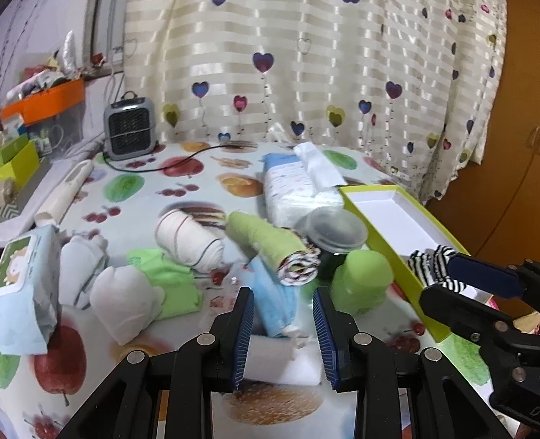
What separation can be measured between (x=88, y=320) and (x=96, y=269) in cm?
5.7

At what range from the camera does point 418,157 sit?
2.762ft

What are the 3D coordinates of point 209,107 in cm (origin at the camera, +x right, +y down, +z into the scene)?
(-16.8, -30.9, 58.6)

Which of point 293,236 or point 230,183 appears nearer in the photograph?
point 293,236

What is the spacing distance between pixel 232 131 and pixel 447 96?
33.51 inches

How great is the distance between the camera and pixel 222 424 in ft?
0.436

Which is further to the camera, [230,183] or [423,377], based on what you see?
[230,183]

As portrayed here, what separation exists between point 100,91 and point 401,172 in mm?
1149

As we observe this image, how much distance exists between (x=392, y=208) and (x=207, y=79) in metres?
0.551

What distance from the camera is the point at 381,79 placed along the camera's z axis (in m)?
0.636

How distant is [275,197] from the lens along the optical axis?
0.289m

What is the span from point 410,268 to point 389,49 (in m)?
0.740

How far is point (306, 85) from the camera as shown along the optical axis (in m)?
0.617

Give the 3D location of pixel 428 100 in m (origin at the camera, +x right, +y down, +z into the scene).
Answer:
(0.598, -0.469, 0.679)

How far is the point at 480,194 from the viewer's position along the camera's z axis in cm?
72.4

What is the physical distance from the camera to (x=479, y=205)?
2.410ft

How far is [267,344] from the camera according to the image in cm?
16.9

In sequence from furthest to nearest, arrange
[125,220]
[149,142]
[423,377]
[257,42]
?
1. [257,42]
2. [149,142]
3. [125,220]
4. [423,377]

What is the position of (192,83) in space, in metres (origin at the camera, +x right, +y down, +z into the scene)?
(-0.208, -0.362, 0.534)

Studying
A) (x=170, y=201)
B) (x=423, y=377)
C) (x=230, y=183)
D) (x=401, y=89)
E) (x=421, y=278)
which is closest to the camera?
(x=423, y=377)

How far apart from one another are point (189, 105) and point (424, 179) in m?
1.037

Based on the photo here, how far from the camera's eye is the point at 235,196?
0.379 m
